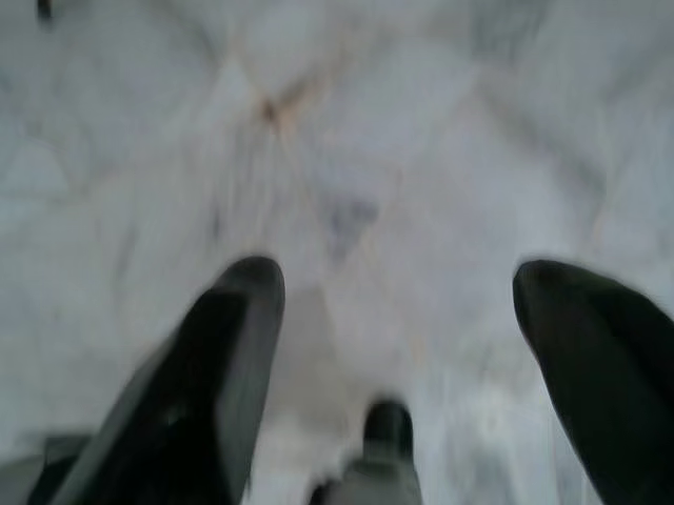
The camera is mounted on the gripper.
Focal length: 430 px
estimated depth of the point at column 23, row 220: 84.6 cm
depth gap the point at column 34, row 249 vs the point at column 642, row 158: 20.3 cm
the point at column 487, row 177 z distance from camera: 66.4 cm
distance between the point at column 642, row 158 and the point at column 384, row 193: 38.4 cm
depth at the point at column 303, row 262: 70.0 cm
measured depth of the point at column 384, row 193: 69.1 cm
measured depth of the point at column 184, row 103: 81.5 cm
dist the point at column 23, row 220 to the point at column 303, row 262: 59.1 cm
